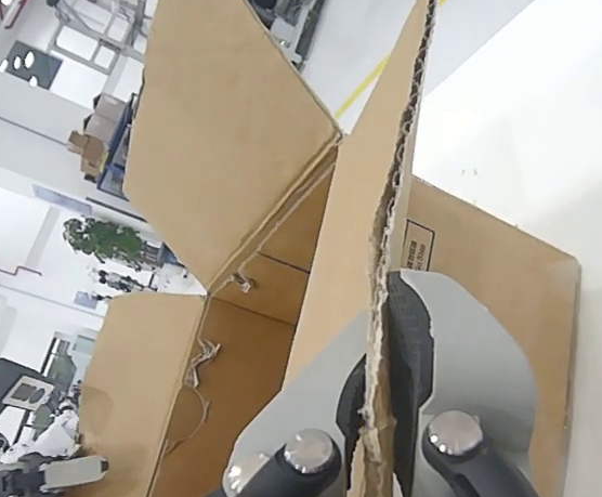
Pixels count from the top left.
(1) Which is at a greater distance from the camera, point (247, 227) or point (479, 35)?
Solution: Point (479, 35)
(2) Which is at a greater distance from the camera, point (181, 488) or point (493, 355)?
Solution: Point (181, 488)
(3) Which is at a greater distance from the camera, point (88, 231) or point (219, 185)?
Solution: Point (88, 231)
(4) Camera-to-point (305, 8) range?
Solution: 195.3 inches
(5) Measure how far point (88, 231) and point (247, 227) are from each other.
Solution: 215.4 inches
